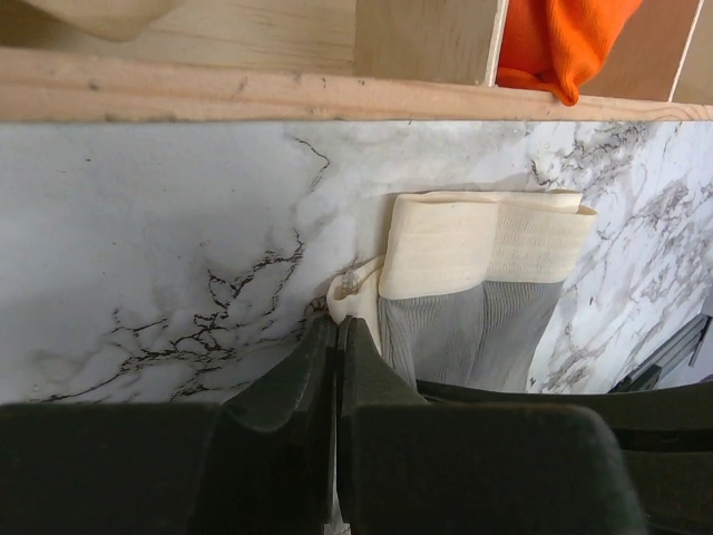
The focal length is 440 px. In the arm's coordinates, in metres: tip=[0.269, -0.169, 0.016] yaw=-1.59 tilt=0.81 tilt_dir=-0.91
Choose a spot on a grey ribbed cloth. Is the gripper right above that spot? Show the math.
Grey ribbed cloth: at (474, 339)
Going straight down, the gripper lands at: (328, 320)
Error right in the image ~ 0.078 m
Error up in the image ~ -0.034 m
Image right, in the arm's axes = (cos(yaw), sin(yaw)) = (cos(-1.59), sin(-1.59)) = (-0.019, -1.000)
Image up, in the arm's axes = (-sin(yaw), cos(yaw)) = (1.000, -0.019)
Move = error right * image right + error up * image up = 0.078 * (-0.019, -1.000) + (-0.034) * (1.000, -0.019) = (-0.035, -0.077) m
Goal = tip + move = (0.269, -0.169) + (-0.035, -0.077) = (0.234, -0.246) m
Length of the move = sqrt((-0.035)**2 + (-0.077)**2) = 0.085 m
Lined up (within 0.02 m)? 0.085 >= 0.02, so no
